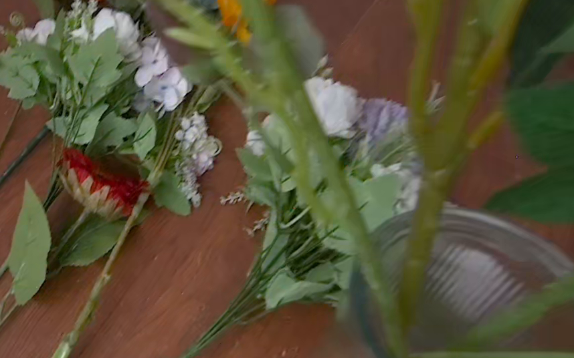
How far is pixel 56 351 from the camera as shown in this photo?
12.39 inches

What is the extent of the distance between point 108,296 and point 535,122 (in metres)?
0.33

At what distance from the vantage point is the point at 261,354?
13.76 inches

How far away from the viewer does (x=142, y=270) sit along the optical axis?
373mm

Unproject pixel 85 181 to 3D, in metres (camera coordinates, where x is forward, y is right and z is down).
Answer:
(0.340, -0.161, 0.004)

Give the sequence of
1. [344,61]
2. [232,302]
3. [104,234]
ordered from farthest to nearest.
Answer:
[344,61]
[104,234]
[232,302]

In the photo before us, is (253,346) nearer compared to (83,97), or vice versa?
(253,346)

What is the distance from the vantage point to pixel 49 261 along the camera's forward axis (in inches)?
13.99

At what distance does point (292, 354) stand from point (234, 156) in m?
0.17

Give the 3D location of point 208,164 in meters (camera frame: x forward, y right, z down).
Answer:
(0.419, -0.073, -0.012)

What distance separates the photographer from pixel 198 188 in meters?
0.41

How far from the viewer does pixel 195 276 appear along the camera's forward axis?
37.6 cm

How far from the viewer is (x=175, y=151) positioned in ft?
1.32

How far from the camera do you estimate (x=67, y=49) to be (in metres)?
0.37

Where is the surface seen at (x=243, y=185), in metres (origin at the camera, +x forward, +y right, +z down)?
(0.420, -0.042, 0.005)

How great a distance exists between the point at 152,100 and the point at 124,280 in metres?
0.15

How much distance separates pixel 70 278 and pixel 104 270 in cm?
3.1

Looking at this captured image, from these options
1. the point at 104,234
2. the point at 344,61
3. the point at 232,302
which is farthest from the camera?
the point at 344,61

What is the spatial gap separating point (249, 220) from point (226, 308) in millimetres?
74

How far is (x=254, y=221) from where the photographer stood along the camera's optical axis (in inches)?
15.87

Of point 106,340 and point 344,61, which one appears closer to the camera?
point 106,340

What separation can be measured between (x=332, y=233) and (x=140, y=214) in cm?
16.7
